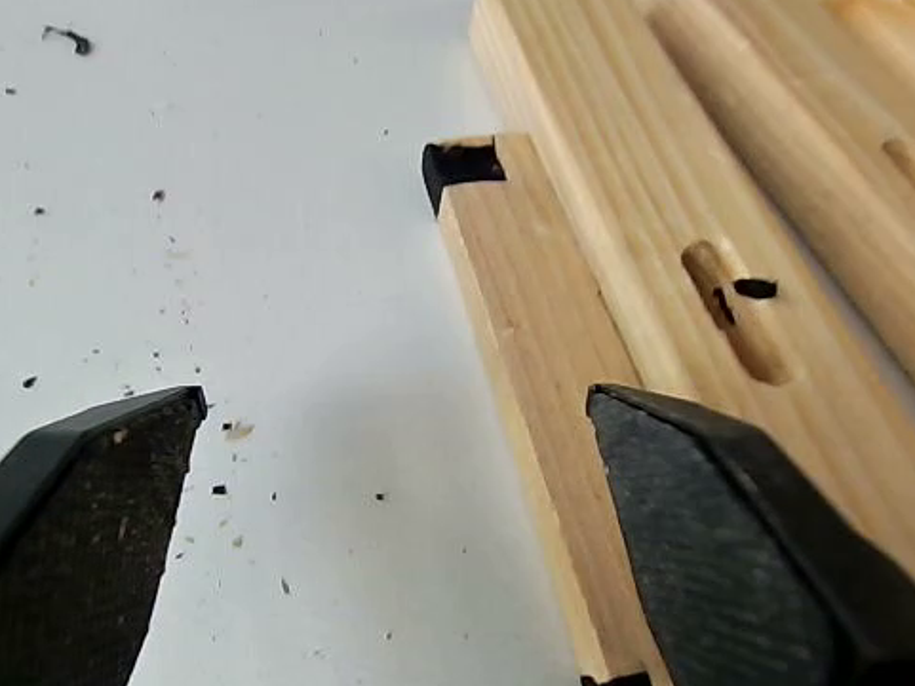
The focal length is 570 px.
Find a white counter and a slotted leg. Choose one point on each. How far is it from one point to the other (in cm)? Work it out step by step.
White counter: at (38, 213), depth ≈ 14.1 cm
Slotted leg: at (702, 228), depth ≈ 12.5 cm
Difference across the image ≈ 15.3 cm
Depth difference = 14.1 - 12.5 = 1.6 cm
Distance = √(difference across the image² + depth difference²) = √(15.3² + 1.6²) = 15.4 cm
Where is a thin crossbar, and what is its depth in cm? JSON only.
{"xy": [545, 400], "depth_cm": 11.6}
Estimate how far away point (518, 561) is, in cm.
11.1
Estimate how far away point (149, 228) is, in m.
0.140
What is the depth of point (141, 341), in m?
0.127
